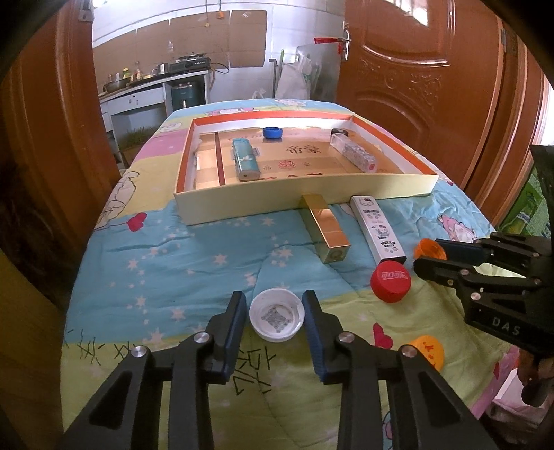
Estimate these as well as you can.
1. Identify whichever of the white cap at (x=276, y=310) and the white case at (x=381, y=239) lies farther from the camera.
The white case.
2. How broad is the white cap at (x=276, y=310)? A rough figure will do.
3 cm.
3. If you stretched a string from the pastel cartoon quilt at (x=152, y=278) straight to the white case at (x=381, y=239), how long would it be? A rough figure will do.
18 cm.
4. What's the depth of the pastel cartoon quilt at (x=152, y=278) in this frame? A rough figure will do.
13 cm.
